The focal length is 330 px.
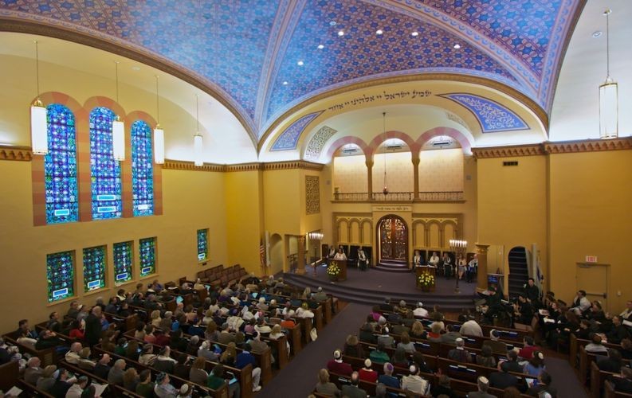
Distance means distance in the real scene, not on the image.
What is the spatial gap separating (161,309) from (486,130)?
11831mm

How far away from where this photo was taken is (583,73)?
831cm

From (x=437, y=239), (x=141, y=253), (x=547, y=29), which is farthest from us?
(x=437, y=239)

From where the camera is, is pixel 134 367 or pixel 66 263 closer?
pixel 134 367

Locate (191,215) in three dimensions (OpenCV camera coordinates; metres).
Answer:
(-5.34, 0.70, 14.27)

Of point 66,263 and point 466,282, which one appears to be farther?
point 466,282

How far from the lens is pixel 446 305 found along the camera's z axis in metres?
11.4

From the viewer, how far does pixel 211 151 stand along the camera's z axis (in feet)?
50.7

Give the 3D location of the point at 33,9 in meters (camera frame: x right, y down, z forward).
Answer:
(-6.40, -4.28, 7.51)

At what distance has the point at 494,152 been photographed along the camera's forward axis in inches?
444

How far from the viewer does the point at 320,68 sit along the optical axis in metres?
11.9

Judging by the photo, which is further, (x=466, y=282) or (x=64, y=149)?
(x=466, y=282)

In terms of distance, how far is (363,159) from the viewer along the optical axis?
55.9 feet

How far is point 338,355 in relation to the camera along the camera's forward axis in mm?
6270

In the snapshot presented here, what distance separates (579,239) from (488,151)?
147 inches

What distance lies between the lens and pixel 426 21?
351 inches

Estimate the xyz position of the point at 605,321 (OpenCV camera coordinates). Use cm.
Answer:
(682, 290, 783)

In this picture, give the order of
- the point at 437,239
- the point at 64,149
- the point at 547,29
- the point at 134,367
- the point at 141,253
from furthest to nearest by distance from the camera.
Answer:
the point at 437,239 → the point at 141,253 → the point at 64,149 → the point at 547,29 → the point at 134,367

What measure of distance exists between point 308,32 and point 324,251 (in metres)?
10.5

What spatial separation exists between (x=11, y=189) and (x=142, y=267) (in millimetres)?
4789

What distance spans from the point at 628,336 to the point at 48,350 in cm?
1218

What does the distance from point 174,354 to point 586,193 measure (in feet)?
38.9

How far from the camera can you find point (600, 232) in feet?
32.0
